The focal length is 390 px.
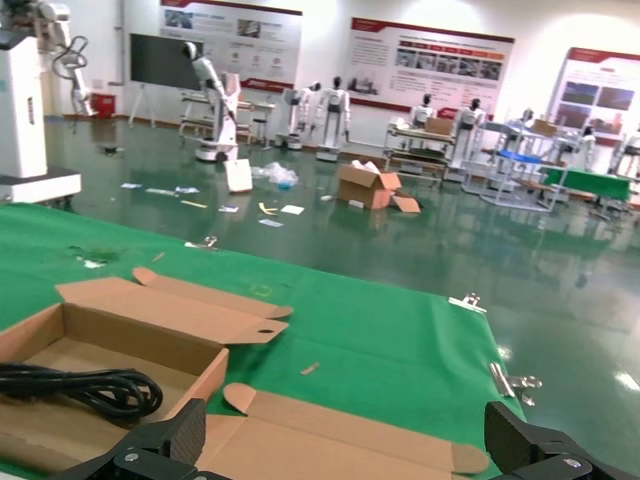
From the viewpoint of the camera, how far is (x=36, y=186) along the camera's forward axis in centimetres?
266.6

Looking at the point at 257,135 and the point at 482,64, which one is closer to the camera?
the point at 482,64

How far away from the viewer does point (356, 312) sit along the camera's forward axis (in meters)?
0.737

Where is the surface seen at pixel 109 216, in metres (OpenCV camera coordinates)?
(-1.755, -0.216, 3.213)

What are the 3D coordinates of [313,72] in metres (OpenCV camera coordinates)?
(-0.135, -2.653, 6.088)

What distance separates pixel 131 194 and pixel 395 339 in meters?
3.766

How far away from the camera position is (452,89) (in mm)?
5768

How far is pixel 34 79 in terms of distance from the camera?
2.594 metres

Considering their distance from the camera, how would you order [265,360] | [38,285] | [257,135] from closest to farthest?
[265,360]
[38,285]
[257,135]

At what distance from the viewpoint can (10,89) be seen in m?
2.492

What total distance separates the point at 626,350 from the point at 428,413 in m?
2.519

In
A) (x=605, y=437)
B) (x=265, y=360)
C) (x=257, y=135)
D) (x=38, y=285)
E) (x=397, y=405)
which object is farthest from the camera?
(x=257, y=135)

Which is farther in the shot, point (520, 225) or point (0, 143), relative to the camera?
point (520, 225)

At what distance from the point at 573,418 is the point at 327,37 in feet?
19.019

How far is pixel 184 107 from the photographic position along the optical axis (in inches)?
266.29

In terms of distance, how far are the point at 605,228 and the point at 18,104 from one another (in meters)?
6.222

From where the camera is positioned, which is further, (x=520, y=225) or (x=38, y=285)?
(x=520, y=225)

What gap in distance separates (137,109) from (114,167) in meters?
2.895

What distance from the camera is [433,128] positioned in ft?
18.574

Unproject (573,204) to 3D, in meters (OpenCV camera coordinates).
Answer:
(3.854, -0.585, 5.952)

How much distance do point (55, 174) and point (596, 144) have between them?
6457mm

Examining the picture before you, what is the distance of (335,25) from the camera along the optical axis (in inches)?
229.00

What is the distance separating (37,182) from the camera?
2.668 metres
